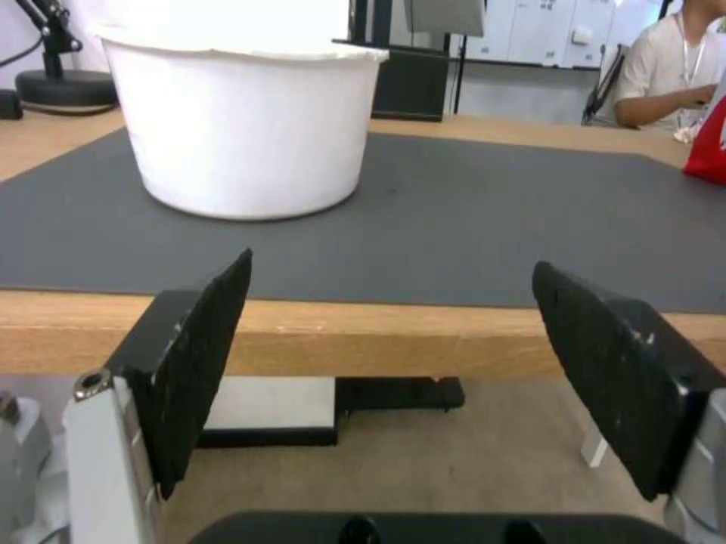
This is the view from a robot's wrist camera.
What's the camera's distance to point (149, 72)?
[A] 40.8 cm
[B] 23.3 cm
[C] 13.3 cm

B

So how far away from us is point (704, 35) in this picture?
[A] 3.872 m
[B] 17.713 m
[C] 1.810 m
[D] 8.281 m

C

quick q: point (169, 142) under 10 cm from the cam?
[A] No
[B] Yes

A

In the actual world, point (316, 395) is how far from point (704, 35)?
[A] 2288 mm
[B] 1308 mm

A

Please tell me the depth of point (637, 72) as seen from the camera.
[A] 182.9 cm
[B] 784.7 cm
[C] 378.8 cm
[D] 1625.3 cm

A

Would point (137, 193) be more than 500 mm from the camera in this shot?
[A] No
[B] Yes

A

